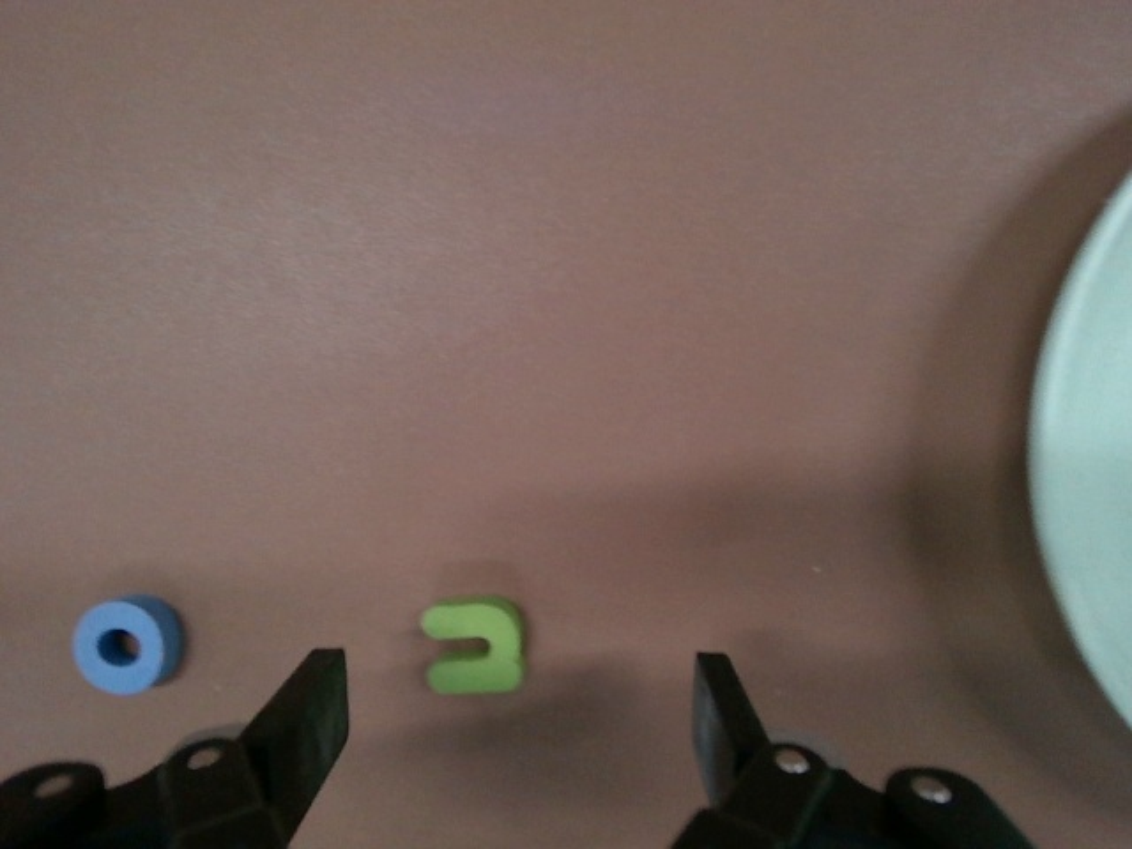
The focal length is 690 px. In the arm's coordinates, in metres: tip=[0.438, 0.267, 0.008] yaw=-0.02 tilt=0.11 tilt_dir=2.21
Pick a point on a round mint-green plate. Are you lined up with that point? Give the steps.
Round mint-green plate: pixel (1083, 388)
Where the gripper would land: (532, 653)
Offset right in the image ≈ 0.131 m
Offset up in the image ≈ 0.068 m
Image right, in the arm's axes = (cos(yaw), sin(yaw)) = (cos(-0.02), sin(-0.02)) = (1.000, -0.020)
Image up, in the arm's axes = (-sin(yaw), cos(yaw)) = (0.020, 1.000)
Move = offset right × image right + offset up × image up = 0.131 × (1.000, -0.020) + 0.068 × (0.020, 1.000) = (0.132, 0.065) m
Goal = tip + move = (0.438, 0.267) + (0.132, 0.065) = (0.570, 0.332) m
Length of the move = √(0.132² + 0.065²) = 0.147 m
Lined up (within 0.02 m)? 0.147 ≥ 0.02, so no
